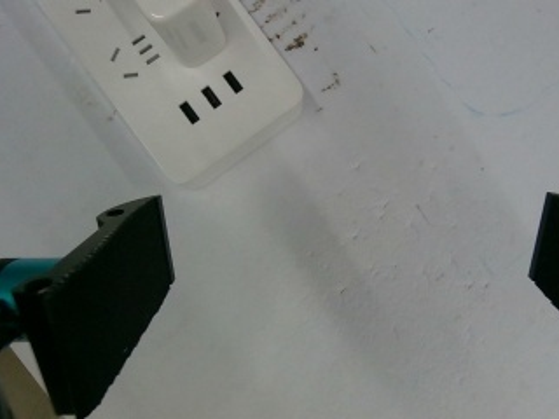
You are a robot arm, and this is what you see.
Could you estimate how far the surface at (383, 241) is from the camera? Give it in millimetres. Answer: 222 millimetres
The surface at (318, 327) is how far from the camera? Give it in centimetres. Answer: 22.1 centimetres
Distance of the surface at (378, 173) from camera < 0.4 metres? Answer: Yes
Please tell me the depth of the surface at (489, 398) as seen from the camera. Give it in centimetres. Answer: 21.5 centimetres
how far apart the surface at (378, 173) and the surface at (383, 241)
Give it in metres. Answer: 0.041 metres
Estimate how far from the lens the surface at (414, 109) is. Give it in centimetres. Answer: 22.6 centimetres
